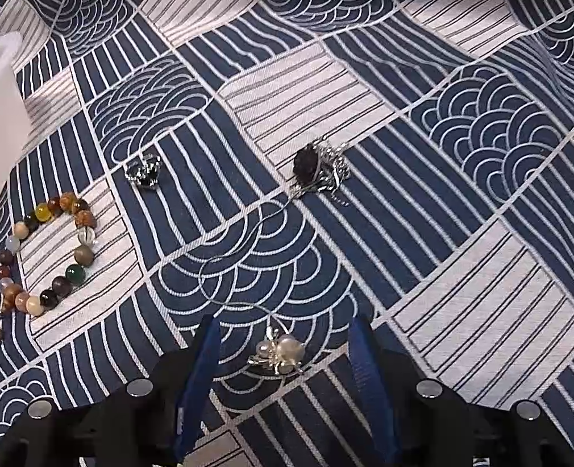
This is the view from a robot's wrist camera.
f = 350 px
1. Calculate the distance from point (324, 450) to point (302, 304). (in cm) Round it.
6 centimetres
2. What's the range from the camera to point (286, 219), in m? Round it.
0.15 metres
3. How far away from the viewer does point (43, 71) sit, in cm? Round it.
23 centimetres
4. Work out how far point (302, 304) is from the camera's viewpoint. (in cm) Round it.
14 centimetres
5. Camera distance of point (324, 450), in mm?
112 millimetres
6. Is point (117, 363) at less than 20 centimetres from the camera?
Yep
